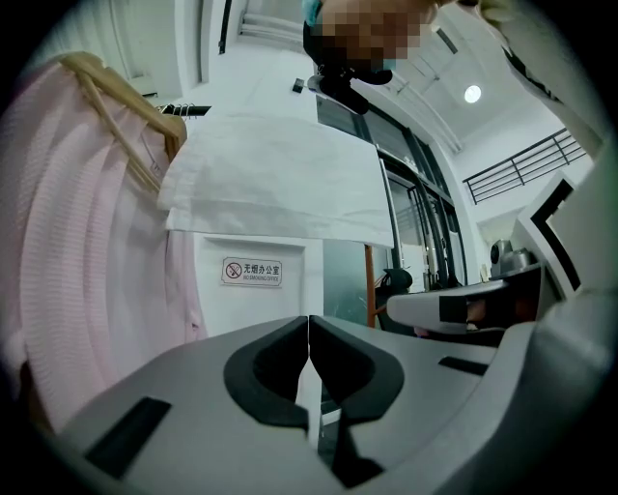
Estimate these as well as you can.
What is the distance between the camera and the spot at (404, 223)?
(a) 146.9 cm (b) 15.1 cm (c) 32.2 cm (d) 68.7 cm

a

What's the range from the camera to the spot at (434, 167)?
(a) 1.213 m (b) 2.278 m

b

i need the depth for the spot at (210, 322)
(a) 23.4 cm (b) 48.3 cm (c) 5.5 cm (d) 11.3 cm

b

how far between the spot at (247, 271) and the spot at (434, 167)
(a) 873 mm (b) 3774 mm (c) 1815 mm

b

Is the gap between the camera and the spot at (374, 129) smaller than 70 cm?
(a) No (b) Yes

a

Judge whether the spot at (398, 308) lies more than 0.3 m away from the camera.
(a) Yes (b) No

b

